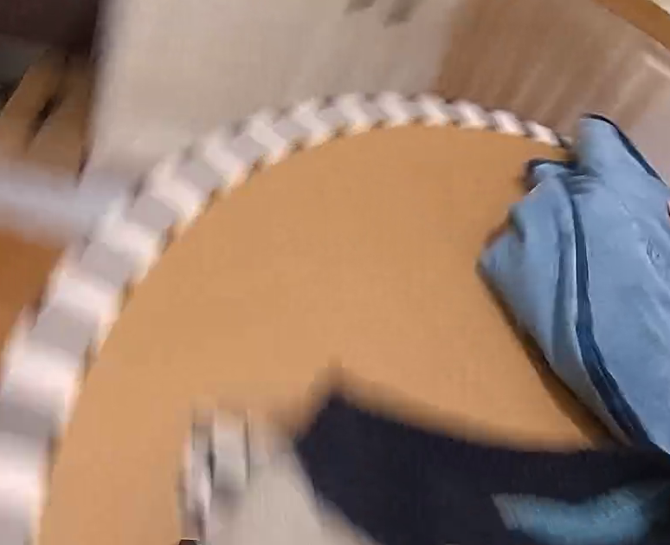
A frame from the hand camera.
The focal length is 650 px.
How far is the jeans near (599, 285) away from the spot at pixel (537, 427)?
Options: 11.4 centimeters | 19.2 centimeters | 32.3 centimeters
11.4 centimeters
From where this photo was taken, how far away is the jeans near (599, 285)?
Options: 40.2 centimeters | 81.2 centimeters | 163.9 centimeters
40.2 centimeters
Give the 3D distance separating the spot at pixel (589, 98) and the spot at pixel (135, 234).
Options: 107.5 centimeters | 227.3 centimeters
107.5 centimeters
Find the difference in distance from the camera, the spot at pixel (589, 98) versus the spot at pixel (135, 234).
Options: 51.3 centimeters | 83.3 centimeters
83.3 centimeters
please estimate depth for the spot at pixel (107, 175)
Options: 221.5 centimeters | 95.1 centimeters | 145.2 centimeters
145.2 centimeters
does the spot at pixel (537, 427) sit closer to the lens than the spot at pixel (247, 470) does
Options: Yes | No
No
